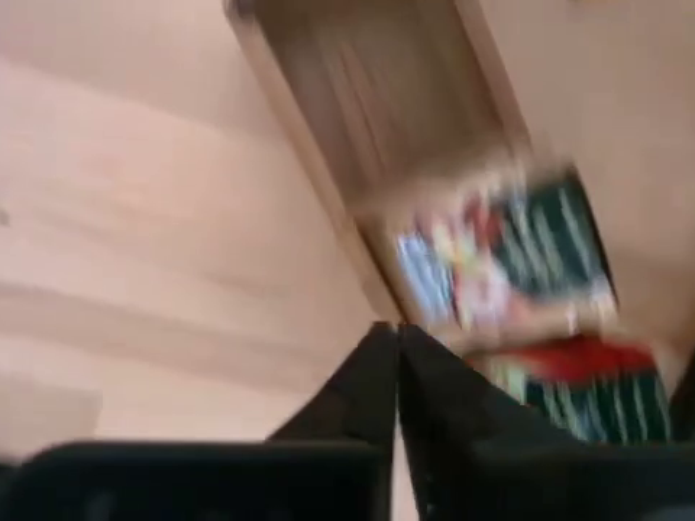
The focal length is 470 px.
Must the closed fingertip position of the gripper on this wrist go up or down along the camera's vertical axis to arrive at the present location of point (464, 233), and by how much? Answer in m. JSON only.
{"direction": "up", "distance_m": 0.028}

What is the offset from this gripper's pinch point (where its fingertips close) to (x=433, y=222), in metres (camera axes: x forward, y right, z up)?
(0.053, 0.018, 0.032)

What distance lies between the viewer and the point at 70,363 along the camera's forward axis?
226 mm

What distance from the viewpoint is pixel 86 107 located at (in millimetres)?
197

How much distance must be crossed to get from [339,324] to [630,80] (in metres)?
0.178

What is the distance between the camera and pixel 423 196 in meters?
0.161

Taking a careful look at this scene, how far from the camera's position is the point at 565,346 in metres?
0.166

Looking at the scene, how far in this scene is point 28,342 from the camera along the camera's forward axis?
0.727 feet

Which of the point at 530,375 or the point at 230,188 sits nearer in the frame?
the point at 530,375

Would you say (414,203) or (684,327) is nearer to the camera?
(414,203)

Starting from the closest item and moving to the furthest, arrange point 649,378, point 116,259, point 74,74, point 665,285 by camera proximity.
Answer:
point 649,378
point 74,74
point 116,259
point 665,285

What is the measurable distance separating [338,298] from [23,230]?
144 millimetres

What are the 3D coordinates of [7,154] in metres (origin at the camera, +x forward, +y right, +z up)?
(0.199, -0.144, 0.045)

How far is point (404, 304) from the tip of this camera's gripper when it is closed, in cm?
7.0

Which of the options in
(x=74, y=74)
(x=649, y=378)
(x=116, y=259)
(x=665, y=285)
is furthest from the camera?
(x=665, y=285)

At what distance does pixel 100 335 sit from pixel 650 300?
0.913 ft

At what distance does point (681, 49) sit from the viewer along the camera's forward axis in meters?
0.210

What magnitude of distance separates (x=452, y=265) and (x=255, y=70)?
0.117m

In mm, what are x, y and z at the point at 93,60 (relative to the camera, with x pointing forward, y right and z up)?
(192, -104, 82)

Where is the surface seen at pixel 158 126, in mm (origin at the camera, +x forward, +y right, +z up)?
(201, -81, 57)

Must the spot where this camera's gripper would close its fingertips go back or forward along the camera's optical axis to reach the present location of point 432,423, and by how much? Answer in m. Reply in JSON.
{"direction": "back", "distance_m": 0.040}

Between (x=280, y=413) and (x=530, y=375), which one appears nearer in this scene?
(x=530, y=375)

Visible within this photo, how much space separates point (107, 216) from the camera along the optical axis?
0.687ft

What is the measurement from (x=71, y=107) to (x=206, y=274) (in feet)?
0.293

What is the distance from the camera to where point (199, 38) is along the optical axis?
7.62 inches

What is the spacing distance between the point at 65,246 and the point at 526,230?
0.194 m

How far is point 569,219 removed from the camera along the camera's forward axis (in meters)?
0.149
